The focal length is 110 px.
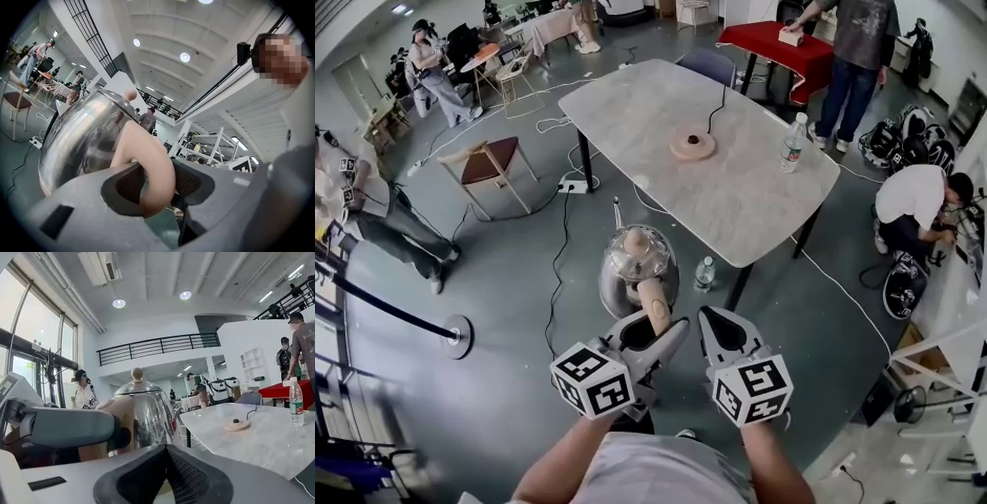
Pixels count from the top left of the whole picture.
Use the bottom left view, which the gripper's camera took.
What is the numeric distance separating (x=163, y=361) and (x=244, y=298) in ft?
20.85

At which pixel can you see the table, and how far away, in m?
(262,437), 0.330 m

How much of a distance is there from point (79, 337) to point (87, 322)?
33.23 inches

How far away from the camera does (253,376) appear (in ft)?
10.58

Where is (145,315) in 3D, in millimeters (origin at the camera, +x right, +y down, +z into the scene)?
(-596, -3087, 5276)

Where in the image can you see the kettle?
[142, 411]

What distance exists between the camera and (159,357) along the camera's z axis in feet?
16.26

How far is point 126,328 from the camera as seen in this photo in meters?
5.22

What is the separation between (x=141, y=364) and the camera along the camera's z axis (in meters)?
4.93

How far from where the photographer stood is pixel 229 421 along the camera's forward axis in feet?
2.11

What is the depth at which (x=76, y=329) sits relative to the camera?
3.98m

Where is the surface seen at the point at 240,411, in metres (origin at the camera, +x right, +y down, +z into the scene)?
(0.686, 0.268, 0.775)

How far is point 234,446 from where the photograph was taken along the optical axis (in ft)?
1.18

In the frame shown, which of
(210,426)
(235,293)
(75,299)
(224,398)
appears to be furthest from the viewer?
(235,293)

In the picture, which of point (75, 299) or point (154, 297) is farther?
point (154, 297)

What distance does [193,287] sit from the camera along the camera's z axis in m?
4.74

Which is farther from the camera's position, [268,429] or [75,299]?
[75,299]

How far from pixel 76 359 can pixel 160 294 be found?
4806mm

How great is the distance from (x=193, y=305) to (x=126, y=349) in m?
4.04
